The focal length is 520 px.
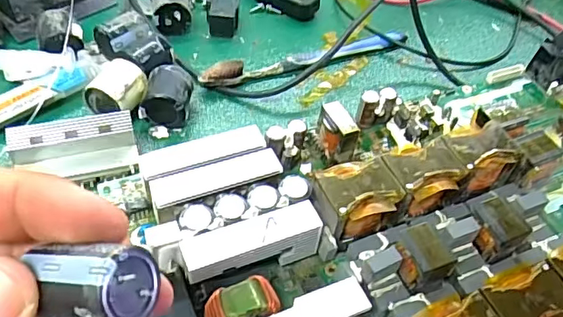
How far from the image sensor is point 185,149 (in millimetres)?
291

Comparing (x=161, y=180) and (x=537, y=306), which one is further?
(x=161, y=180)

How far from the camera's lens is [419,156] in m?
0.290

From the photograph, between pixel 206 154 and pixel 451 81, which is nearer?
pixel 206 154

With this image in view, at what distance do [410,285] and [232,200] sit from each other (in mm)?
101

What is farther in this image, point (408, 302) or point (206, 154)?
point (206, 154)

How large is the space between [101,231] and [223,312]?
0.124 m

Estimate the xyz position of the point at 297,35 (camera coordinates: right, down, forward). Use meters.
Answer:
(0.014, -0.105, 0.439)

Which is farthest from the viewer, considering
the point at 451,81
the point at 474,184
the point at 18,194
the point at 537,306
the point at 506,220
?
the point at 451,81

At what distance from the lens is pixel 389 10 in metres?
0.463

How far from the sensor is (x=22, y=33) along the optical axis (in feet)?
1.298

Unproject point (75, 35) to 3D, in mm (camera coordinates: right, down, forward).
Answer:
(-149, -89, 372)

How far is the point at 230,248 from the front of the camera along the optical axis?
0.246 meters

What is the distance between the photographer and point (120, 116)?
312mm

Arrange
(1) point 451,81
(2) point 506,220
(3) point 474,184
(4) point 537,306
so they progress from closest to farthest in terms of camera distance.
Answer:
(4) point 537,306 → (2) point 506,220 → (3) point 474,184 → (1) point 451,81

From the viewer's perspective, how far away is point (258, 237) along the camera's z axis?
250 millimetres

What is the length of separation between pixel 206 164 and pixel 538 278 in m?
0.176

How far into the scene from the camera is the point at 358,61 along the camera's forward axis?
0.413m

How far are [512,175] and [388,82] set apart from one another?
127 mm

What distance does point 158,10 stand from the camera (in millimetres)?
402

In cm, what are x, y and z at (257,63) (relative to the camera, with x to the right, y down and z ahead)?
(-1.9, -7.4, 40.0)

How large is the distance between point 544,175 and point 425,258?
0.392 feet

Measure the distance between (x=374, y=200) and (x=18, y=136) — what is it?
0.667 feet
